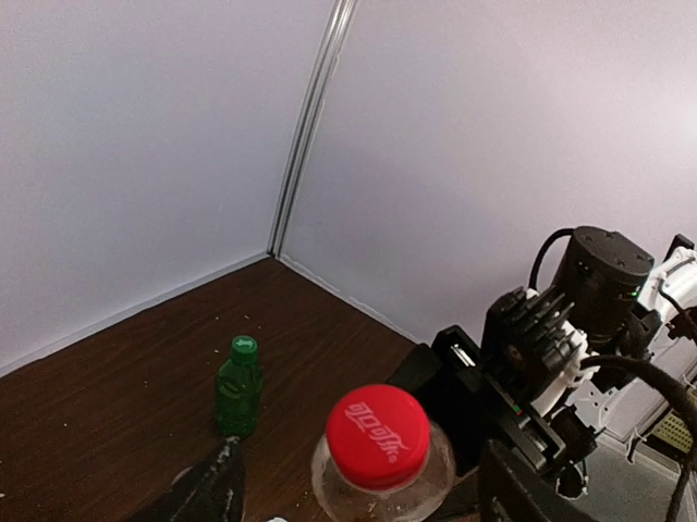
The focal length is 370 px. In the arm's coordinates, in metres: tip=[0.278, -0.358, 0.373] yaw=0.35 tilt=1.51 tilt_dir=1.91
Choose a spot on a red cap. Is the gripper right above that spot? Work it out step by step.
Red cap: at (378, 435)
Spot straight below the gripper: (362, 461)
Error right in the picture ≈ 0.001 m
Error up in the picture ≈ 0.004 m
Picture right, in the arm's axes = (cos(yaw), sin(yaw)) = (cos(0.35), sin(0.35)) = (0.939, 0.343)
Picture up, in the arm's axes = (-sin(yaw), cos(yaw)) = (-0.343, 0.939)
Move = error right × picture right + error up × picture up = 0.001 × (0.939, 0.343) + 0.004 × (-0.343, 0.939) = (0.000, 0.004) m
Goal = tip + move = (0.278, -0.358) + (0.000, 0.004) = (0.278, -0.354) m
Length of the move = √(0.000² + 0.004²) = 0.004 m
Lined up (within 0.02 m)? 0.004 < 0.02, so yes
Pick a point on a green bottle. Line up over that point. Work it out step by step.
Green bottle: at (237, 386)
Spot straight below the gripper: (362, 461)
Error right in the picture ≈ -0.078 m
Error up in the picture ≈ 0.233 m
Picture right, in the arm's axes = (cos(yaw), sin(yaw)) = (cos(0.35), sin(0.35)) = (0.939, 0.343)
Picture up, in the arm's axes = (-sin(yaw), cos(yaw)) = (-0.343, 0.939)
Move = error right × picture right + error up × picture up = -0.078 × (0.939, 0.343) + 0.233 × (-0.343, 0.939) = (-0.153, 0.192) m
Goal = tip + move = (0.278, -0.358) + (-0.153, 0.192) = (0.125, -0.166) m
Length of the move = √((-0.153)² + 0.192²) = 0.246 m
Lined up to begin with (within 0.02 m)? 0.246 ≥ 0.02, so no
